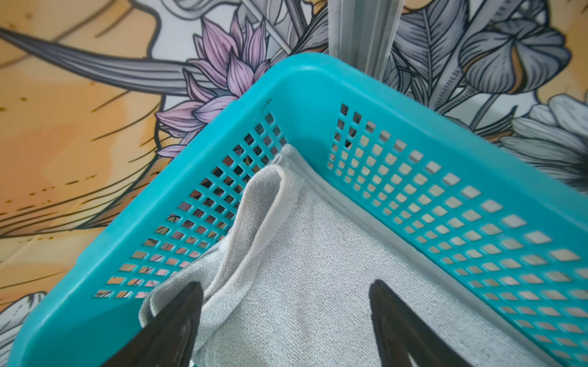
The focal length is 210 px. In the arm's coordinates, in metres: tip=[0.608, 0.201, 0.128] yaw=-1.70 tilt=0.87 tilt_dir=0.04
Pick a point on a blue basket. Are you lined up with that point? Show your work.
Blue basket: pixel (318, 88)
Going straight down, the gripper lands at: (305, 282)
Offset right in the picture ≈ 0.023 m
Offset up in the picture ≈ 0.121 m
Picture right, in the arm's axes = (cos(yaw), sin(yaw)) = (cos(-1.70), sin(-1.70)) = (-0.129, -0.992)
Picture up, in the arm's axes = (-sin(yaw), cos(yaw)) = (0.992, -0.129)
Move = offset right × picture right + offset up × picture up = 0.023 × (-0.129, -0.992) + 0.121 × (0.992, -0.129) = (0.117, -0.038) m
Target = tip + move = (0.608, 0.201) + (0.117, -0.038) = (0.725, 0.163) m
Distance to move = √(0.117² + (-0.038)²) = 0.123 m
Lined up (within 0.02 m)? 0.123 ≥ 0.02, so no
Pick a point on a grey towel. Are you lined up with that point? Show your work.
Grey towel: pixel (318, 270)
Going straight down, the gripper lands at: (305, 282)
Offset right in the picture ≈ 0.011 m
Offset up in the picture ≈ 0.008 m
Picture right, in the arm's axes = (cos(yaw), sin(yaw)) = (cos(-1.70), sin(-1.70)) = (-0.129, -0.992)
Picture up, in the arm's axes = (-sin(yaw), cos(yaw)) = (0.992, -0.129)
Move = offset right × picture right + offset up × picture up = 0.011 × (-0.129, -0.992) + 0.008 × (0.992, -0.129) = (0.007, -0.012) m
Target = tip + move = (0.608, 0.201) + (0.007, -0.012) = (0.615, 0.189) m
Distance to move = √(0.007² + (-0.012)²) = 0.014 m
Lined up (within 0.02 m)? 0.014 < 0.02, so yes
